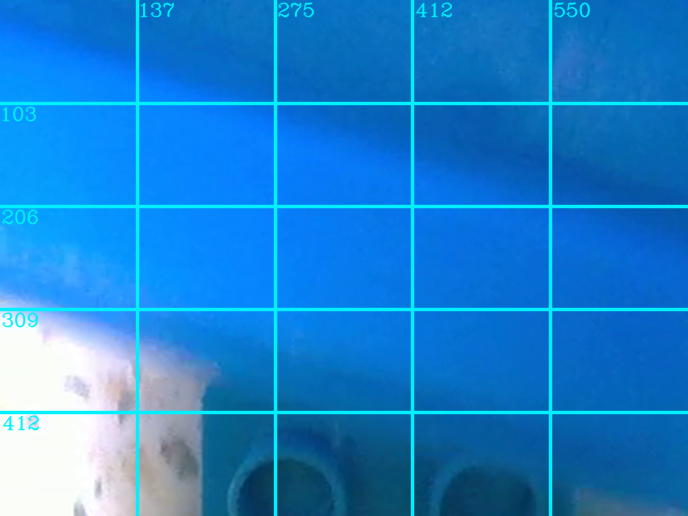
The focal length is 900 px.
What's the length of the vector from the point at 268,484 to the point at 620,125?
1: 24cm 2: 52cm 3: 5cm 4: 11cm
3
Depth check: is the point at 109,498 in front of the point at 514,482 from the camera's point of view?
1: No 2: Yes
1
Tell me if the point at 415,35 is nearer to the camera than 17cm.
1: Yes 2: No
1
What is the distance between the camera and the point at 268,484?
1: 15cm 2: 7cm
2
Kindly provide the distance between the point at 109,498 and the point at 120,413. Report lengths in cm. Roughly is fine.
1cm
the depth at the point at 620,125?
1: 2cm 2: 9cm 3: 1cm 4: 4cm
2
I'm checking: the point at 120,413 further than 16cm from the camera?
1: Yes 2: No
2
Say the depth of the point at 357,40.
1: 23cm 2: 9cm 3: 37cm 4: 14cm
2
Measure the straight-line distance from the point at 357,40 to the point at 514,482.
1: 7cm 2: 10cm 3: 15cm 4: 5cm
4
